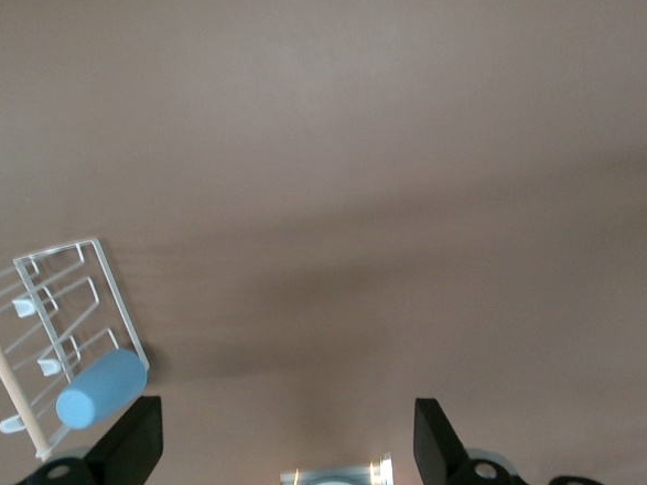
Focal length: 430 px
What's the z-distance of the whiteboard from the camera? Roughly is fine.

Whiteboard not found

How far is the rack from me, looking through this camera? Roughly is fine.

26 in

